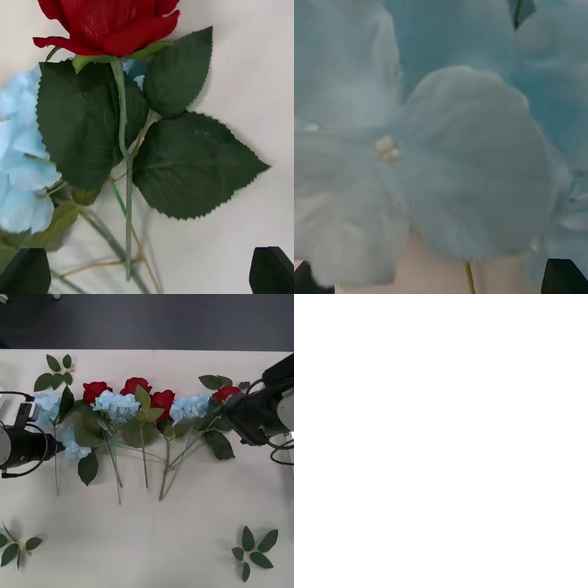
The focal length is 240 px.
1. the depth at the end red rose @ (x=107, y=0)? (in cm) Return JSON.
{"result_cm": 12.1}
2. Which sits closer to the camera, pixel (x=181, y=245) or pixel (x=281, y=34), in this frame? Return JSON.
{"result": "pixel (x=281, y=34)"}
3. From the camera, how far is pixel (x=124, y=231)? (in cm) Return JSON.
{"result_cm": 26.7}
4. distance camera pixel (x=280, y=130)
(in cm) Return JSON.
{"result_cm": 18.3}
